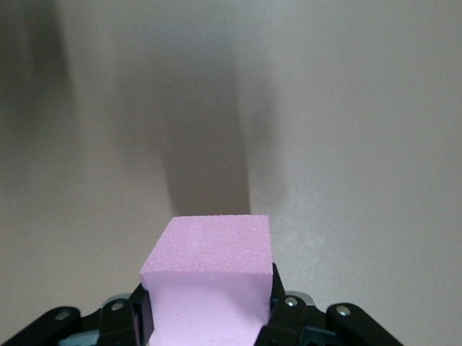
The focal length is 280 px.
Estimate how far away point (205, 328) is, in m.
0.12
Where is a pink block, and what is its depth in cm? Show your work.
Position in the image: (206, 274)
Endpoints: (141, 280), (271, 280)
Span in pixels = 271 − 141 = 130 px
Real span ≈ 5.7 cm
Depth = focal length × real span / span in pixels = 280 × 5.7 / 130 = 12.3 cm
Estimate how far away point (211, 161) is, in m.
0.25
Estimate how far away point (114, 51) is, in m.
0.24
